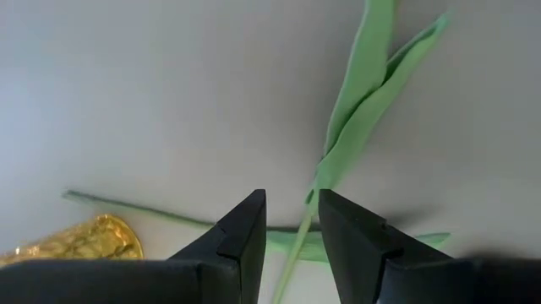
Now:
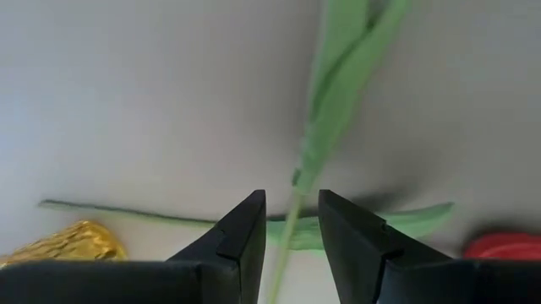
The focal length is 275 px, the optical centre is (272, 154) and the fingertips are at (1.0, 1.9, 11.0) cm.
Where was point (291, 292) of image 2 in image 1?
[295, 298]
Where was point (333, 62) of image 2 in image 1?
[355, 102]
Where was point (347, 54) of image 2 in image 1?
[368, 96]
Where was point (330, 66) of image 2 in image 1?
[352, 104]
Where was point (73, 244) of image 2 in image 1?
[96, 235]
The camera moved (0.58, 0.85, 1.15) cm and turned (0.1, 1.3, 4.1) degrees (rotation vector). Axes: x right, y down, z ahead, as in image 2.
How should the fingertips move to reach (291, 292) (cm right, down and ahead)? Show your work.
Match in image 1: (295, 298)
Lens distortion: small
Corrected for the turn = (295, 298) rotated by (-0.1, -1.3, -4.1) degrees = (299, 297)
Parallax in x = 299 - 291 = 8 px, too small to triangulate
Depth ≈ 16.2 cm
Right of the camera = (x - centre x) · depth / focal length = (291 - 272) · 16.2 / 275 = 1.1 cm
Down from the camera = (y - centre y) · depth / focal length = (292 - 154) · 16.2 / 275 = 8.1 cm
From the fingertips = (right, down, depth) - fingertips = (1.1, 8.1, 16.2) - (1.0, 1.9, 11.0) = (0.1, 6.2, 5.2) cm
Is that point where the fingertips would close? no
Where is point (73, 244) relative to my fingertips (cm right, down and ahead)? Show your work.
Match in image 1: (96, 235)
Lens distortion: small
Corrected for the turn = (96, 235) rotated by (-0.1, -1.3, -4.1) degrees = (93, 250)
Parallax in x = 93 - 73 = 20 px
Pixels from centre = 93 - 272 = -179 px
Depth = (focal length · move right - pixels from centre · move ahead) / parallax = (275 · 0.58 - (-179) · 1.15) / 20 = (159.5 - (-205.85)) / 20 = 365.35 / 20 = 18.3 cm
Right of the camera ≈ -13.5 cm
Down from the camera ≈ 6.1 cm
From the fingertips = (right, down, depth) - fingertips = (-13.5, 6.1, 18.3) - (1.0, 1.9, 11.0) = (-14.5, 4.2, 7.3) cm
Is that point where the fingertips would close? no
